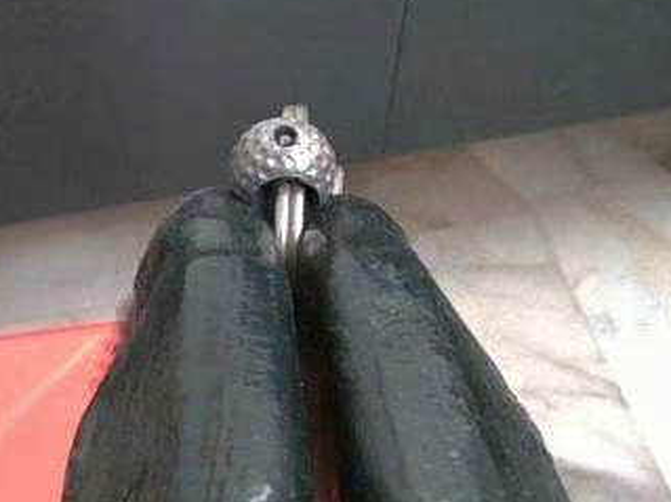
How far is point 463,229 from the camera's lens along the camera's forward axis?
3.424ft

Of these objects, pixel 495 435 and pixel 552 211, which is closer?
pixel 495 435

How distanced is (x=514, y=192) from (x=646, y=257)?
17.0cm

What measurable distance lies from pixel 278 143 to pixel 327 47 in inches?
23.24

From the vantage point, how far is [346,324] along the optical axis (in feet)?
0.228

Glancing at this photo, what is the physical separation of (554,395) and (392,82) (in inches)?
14.13

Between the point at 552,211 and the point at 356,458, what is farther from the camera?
the point at 552,211

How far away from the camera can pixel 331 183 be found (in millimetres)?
95

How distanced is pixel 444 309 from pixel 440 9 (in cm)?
65.1

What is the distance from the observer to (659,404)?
88.2cm

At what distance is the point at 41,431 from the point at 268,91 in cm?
44.4

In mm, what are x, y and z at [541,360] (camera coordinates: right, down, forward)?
(204, 107, 905)

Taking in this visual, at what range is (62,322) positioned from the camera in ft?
2.804

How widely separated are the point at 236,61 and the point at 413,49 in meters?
0.155

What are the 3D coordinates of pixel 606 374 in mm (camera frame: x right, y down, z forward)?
(265, 120, 900)

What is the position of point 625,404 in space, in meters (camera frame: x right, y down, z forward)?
(0.275, 0.145, 0.877)

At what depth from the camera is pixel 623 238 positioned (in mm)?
1062

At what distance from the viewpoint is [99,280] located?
2.980ft

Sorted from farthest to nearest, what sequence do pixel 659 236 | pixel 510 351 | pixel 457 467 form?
1. pixel 659 236
2. pixel 510 351
3. pixel 457 467

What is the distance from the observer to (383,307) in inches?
2.75

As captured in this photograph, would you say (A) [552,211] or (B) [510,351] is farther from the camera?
(A) [552,211]

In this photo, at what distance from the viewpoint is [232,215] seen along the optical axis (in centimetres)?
8.0

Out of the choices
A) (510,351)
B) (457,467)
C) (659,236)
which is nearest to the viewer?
(457,467)
